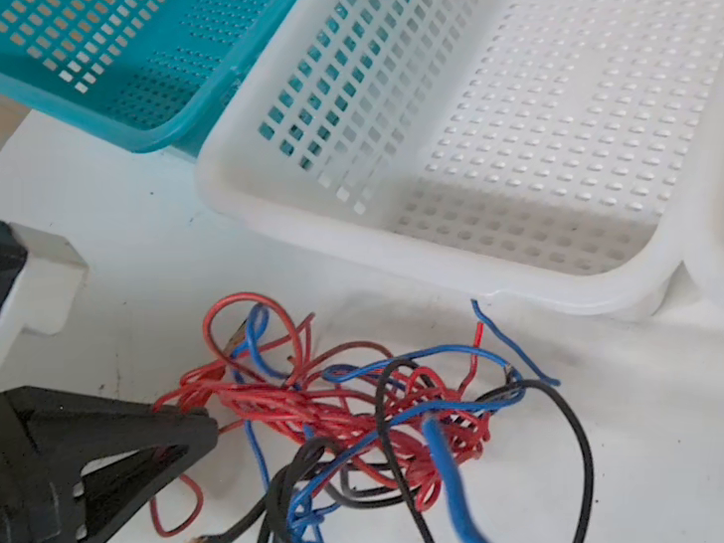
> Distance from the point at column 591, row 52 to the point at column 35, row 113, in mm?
That's roughly 565 mm.
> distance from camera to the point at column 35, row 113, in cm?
Close to 75.9 cm.
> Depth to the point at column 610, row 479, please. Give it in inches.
Close to 11.3 in.
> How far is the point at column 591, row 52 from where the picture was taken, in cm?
Depth: 40.3 cm.
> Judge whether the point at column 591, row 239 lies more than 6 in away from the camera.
Yes
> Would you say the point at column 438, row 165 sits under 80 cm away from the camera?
Yes
